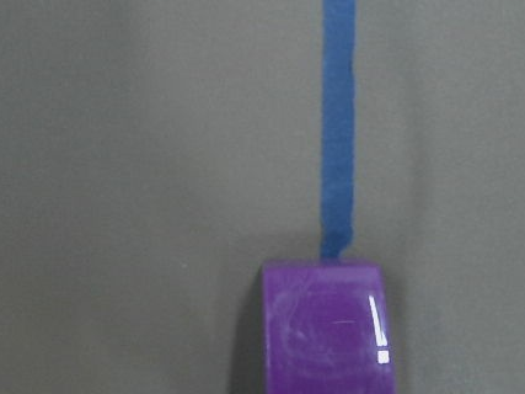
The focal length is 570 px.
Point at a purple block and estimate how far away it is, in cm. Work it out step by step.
Location: (330, 372)
Edges: (265, 359), (389, 355)
Apparent size = √((389 − 265)² + (359 − 355)²) = 124 px
Physical size ≈ 3.1 cm
Distance = focal length × physical size ÷ apparent size = 570 × 3.1 ÷ 124 = 14.2 cm
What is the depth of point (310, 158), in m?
0.17
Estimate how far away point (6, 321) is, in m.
0.16
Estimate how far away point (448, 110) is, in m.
0.17
